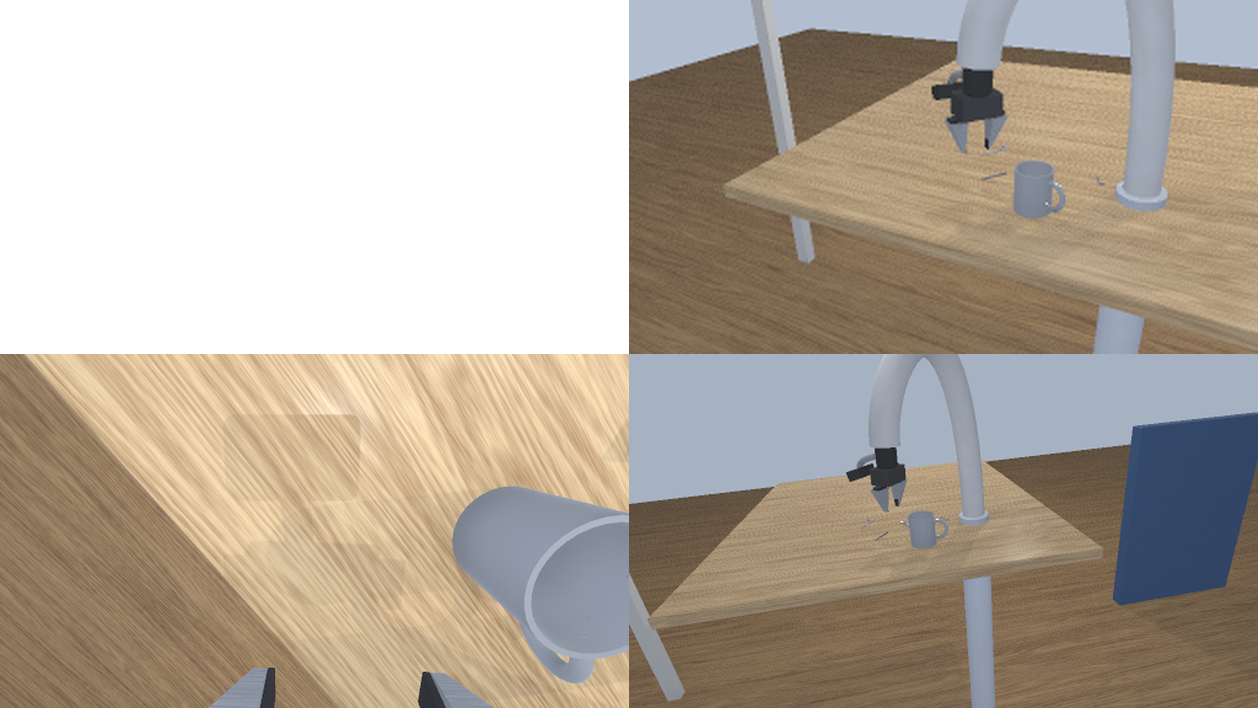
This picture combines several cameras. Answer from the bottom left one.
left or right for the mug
right

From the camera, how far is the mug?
19.1 centimetres

